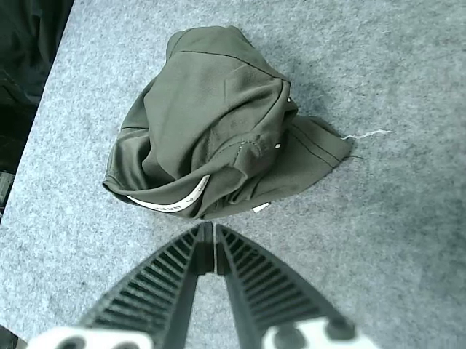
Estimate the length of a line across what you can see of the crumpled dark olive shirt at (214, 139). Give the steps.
True span ≈ 13.2 cm
Opposite edges: (145, 206), (282, 74)
Apparent span = √((282 − 145)² + (206 − 74)²) = 190 px
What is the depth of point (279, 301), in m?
0.09
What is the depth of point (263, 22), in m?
0.29
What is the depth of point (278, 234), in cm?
24.4
